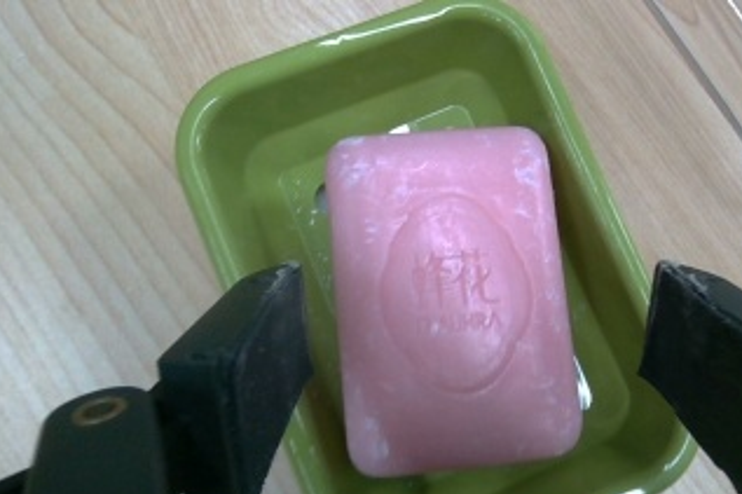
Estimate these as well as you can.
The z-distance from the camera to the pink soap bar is 11 cm.
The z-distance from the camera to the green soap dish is 14 cm.
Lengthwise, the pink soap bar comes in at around 8 cm.
